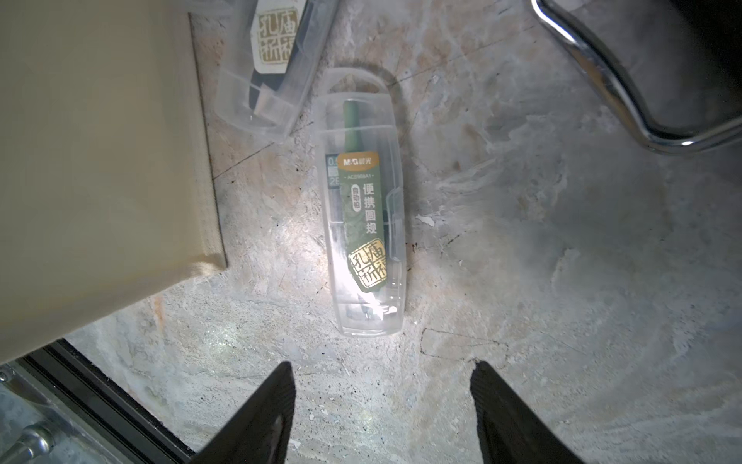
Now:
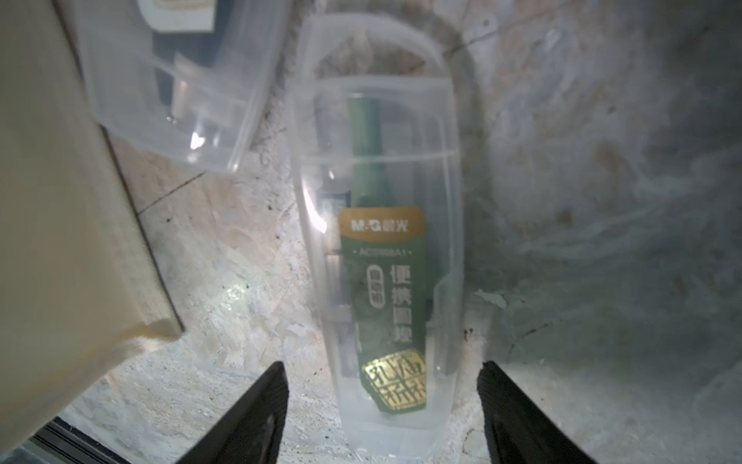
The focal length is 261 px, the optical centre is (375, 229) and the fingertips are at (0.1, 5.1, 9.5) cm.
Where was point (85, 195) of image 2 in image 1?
[190, 162]
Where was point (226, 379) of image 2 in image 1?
[252, 306]
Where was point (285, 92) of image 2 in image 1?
[311, 104]
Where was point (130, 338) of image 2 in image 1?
[195, 262]
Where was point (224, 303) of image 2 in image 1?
[259, 240]
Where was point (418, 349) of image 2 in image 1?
[380, 238]
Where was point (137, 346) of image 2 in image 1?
[199, 269]
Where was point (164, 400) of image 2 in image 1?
[199, 335]
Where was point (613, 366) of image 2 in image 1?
[501, 262]
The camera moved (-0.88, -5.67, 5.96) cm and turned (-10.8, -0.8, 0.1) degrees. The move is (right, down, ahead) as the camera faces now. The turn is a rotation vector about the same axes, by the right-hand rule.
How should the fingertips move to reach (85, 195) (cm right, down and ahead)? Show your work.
Same point in image 1: (190, 162)
Lens distortion: small
Without the rotation = (190, 162) rotated by (10.8, 0.8, -0.1) degrees = (183, 108)
Disparity in x = 183 - 85 = 98 px
Pixels from centre = 183 - 375 = -192 px
Depth = (focal length × move right - pixels from centre × move ahead) / disparity = (261 × (-0.88) - (-192) × 5.96) / 98 = (-229.68 - (-1144.32)) / 98 = 914.64 / 98 = 9.3 cm
Right of the camera = (x - centre x) × depth / focal length = (85 - 375) × 9.3 / 261 = -10.3 cm
Down from the camera = (y - centre y) × depth / focal length = (195 - 229) × 9.3 / 261 = -1.2 cm
Offset = (right, down, depth) - fingertips = (-10.3, -1.2, 9.3) - (0.1, 5.1, 9.5) = (-10.4, -6.3, -0.2) cm
Is that point where the fingertips would close? no
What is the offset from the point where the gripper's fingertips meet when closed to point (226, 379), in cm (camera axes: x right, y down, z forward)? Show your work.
Same point in image 1: (252, 306)
Lens distortion: small
Without the rotation = (252, 306) rotated by (10.8, 0.8, -0.1) degrees = (261, 255)
Disparity in y = 255 - 379 = -124 px
Pixels from centre = 255 - 229 = 26 px
Depth = (focal length × move down - pixels from centre × move ahead) / disparity = (261 × (-5.67) - 26 × 5.96) / (-124) = (-1479.87 - 154.96) / (-124) = -1634.83 / (-124) = 13.2 cm
Right of the camera ≈ -7.6 cm
Down from the camera ≈ 7.1 cm
Offset = (right, down, depth) - fingertips = (-7.6, 7.1, 13.2) - (0.1, 5.1, 9.5) = (-7.7, 2.0, 3.7) cm
Is that point where the fingertips would close? no
